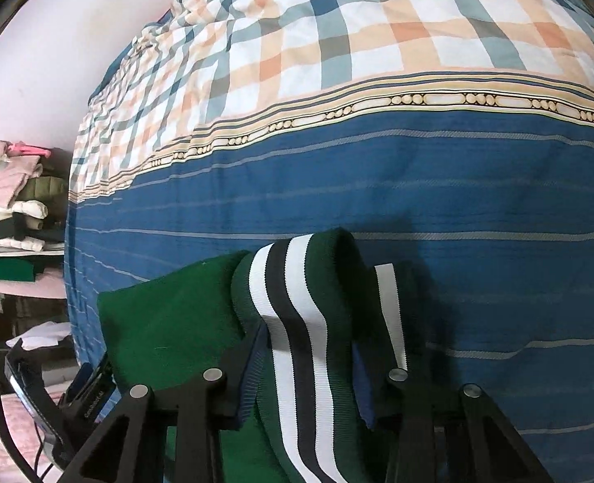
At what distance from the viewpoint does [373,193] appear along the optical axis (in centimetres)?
12.8

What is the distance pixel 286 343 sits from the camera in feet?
0.333

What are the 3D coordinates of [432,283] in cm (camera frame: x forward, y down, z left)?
(10.9, 1.9, -6.5)

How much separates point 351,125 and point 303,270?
94 mm

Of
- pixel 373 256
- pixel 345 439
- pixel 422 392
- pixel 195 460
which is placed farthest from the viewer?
pixel 373 256

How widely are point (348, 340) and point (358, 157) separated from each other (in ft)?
0.316

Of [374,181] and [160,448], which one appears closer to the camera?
[160,448]

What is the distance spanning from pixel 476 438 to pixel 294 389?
0.079 metres

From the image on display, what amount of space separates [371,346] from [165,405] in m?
0.072

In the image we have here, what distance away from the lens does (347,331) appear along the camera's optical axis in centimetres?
8.9

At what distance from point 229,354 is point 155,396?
0.033m

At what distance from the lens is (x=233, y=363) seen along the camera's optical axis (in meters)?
0.079

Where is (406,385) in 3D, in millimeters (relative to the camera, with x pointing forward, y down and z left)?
(62, 43, -33)

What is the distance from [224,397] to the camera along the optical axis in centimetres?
6.5

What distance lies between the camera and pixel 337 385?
0.299ft

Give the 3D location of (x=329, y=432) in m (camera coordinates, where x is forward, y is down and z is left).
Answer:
(0.092, 0.088, -0.015)

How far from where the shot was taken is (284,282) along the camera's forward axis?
10.1 centimetres

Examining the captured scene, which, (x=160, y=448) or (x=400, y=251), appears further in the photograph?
(x=400, y=251)

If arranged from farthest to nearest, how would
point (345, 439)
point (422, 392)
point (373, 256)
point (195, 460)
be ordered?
point (373, 256) → point (345, 439) → point (422, 392) → point (195, 460)

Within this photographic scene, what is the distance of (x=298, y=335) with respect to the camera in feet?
0.324

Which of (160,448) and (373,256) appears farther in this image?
(373,256)

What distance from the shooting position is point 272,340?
10.4 cm
